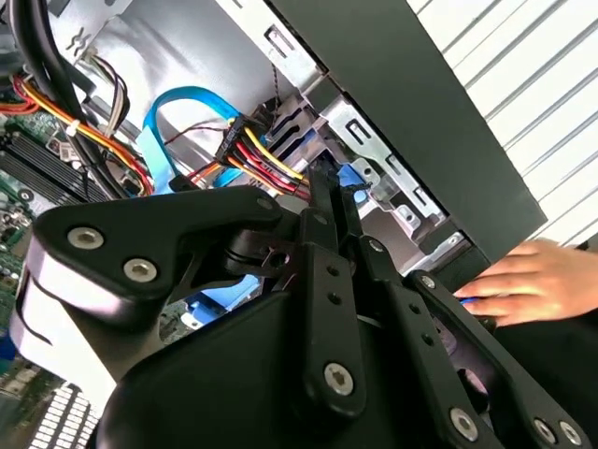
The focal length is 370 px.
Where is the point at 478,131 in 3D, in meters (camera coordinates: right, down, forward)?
(0.077, -0.038, 0.155)

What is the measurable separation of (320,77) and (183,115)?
193mm

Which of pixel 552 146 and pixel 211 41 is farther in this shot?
pixel 552 146

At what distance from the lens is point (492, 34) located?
30.6 cm

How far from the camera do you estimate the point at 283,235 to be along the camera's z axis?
0.370 ft

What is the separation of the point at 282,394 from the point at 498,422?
0.180ft

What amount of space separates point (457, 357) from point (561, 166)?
0.364 m

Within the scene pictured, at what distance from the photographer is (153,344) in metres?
0.071

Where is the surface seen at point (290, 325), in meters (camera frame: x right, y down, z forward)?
(-0.002, 0.022, 0.079)

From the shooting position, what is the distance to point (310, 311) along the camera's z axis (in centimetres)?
7.6

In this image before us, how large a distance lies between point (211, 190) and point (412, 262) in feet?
0.422

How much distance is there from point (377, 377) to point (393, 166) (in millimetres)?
107

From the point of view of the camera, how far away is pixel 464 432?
2.48 inches

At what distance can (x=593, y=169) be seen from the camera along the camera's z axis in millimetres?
381

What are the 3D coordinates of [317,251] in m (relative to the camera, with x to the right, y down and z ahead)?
(0.005, 0.008, 0.097)

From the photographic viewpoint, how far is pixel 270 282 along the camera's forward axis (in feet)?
0.364

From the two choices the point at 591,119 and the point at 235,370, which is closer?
the point at 235,370

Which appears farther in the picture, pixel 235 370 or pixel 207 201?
pixel 207 201

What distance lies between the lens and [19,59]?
236 mm

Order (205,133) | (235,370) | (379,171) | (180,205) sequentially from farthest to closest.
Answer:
1. (205,133)
2. (379,171)
3. (180,205)
4. (235,370)

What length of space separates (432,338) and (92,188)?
295 millimetres

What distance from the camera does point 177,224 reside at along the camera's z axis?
0.281ft

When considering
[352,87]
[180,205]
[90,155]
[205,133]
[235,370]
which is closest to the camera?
[235,370]
